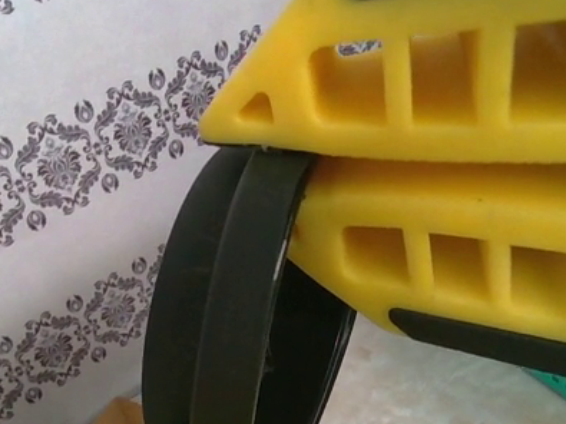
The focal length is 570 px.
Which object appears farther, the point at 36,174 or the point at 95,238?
the point at 95,238

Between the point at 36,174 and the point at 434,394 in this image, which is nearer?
the point at 36,174

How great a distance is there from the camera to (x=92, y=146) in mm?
387

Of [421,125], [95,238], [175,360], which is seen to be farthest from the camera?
[95,238]

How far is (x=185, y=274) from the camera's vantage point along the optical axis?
0.094 metres

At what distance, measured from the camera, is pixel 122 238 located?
0.426 metres

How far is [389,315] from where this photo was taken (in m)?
0.091

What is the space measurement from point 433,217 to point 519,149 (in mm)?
14

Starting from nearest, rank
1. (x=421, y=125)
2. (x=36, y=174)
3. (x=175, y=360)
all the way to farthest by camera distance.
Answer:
1. (x=421, y=125)
2. (x=175, y=360)
3. (x=36, y=174)

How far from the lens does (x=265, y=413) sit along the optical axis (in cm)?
14.0

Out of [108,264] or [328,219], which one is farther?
[108,264]

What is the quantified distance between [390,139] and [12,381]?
1.351 feet

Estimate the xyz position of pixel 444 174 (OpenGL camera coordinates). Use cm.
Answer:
(2.1, 0.5, -7.9)

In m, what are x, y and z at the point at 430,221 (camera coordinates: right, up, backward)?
(0.019, -0.001, -0.078)

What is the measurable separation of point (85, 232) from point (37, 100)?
3.96 inches

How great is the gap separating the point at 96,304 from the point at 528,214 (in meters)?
0.404

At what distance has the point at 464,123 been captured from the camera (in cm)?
6.8

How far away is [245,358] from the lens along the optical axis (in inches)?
2.91

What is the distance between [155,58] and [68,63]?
0.065 m

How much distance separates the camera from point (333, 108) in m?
0.079

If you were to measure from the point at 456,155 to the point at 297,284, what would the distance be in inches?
3.31

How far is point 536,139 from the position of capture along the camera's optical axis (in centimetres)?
6.5

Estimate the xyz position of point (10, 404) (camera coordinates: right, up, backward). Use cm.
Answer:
(-20.9, -14.8, -40.0)
